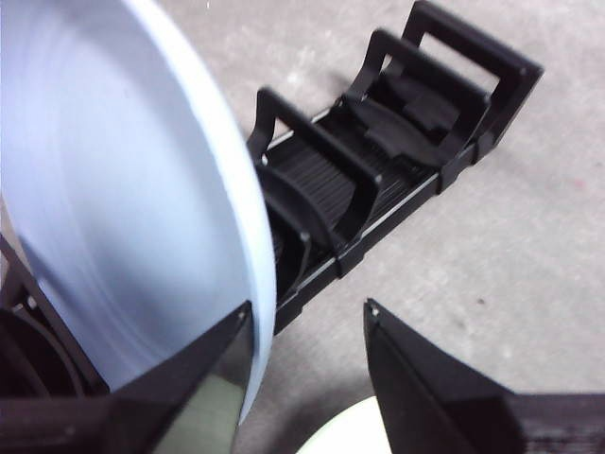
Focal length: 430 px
Measured from the camera, the rack at (x=378, y=152) is 13.8 inches away.
Seen from the gripper's frame, the fingertips reach the blue plate at (x=105, y=199) by moving 3.8 inches to the left, 0.5 inches up and 3.2 inches forward.
The sideways correction needed to align the end effector with the rack at (x=378, y=152) is 2.2 inches to the right.
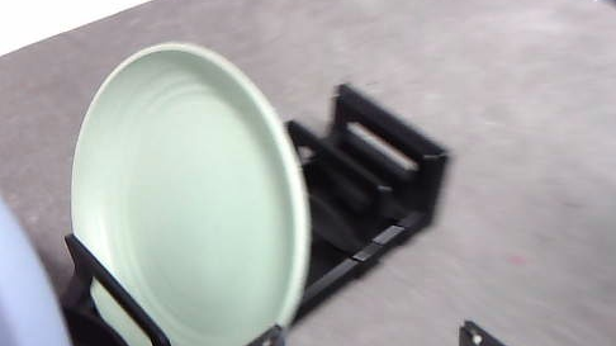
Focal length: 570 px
Measured from the camera, the blue plate at (x=3, y=327) is 8.2 inches away.
The sideways correction needed to align the end effector with the blue plate at (x=3, y=327) is 5.3 inches to the left.
